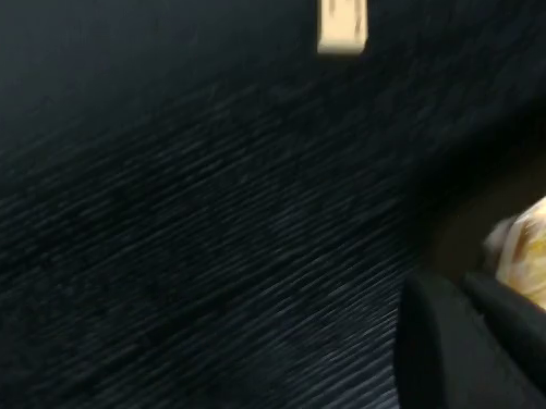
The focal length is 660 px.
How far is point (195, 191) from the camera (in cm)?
33.0
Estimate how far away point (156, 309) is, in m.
0.320
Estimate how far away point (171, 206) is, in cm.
32.9
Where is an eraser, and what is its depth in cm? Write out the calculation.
Position in the image: (343, 31)
Edge pixels: (319, 14), (367, 15)
Size in the image = sqrt((367 - 319)^2 + (15 - 14)^2) = 48 px
Real size: about 2.5 cm
Distance from the camera = focal length * real size / size in the image = 660 * 2.5 / 48 = 34.4 cm
